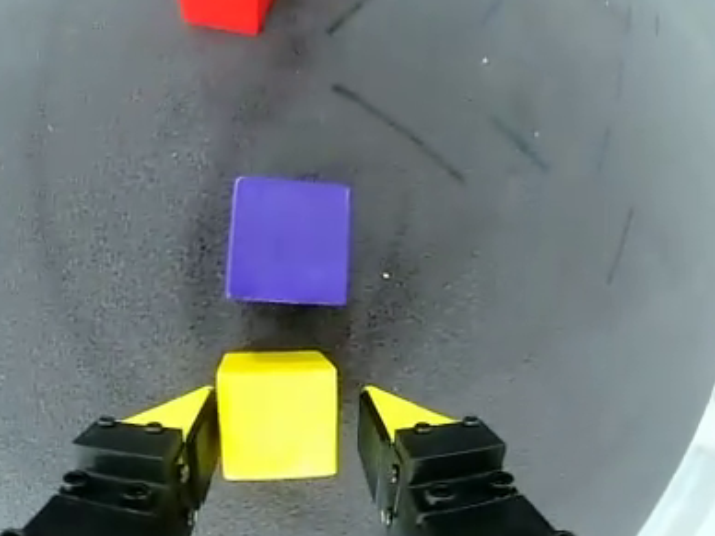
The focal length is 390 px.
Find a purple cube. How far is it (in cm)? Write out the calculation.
Pixel: (288, 240)
Edge pixels: (285, 305), (293, 181)
Size in the image = √((293 − 285)² + (305 − 181)²) = 124 px
True size ≈ 3.0 cm
Depth = focal length × true size ÷ size in the image = 390 × 3.0 ÷ 124 = 9.4 cm
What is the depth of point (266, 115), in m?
0.127
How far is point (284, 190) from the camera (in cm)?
9.4
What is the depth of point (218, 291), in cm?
12.1
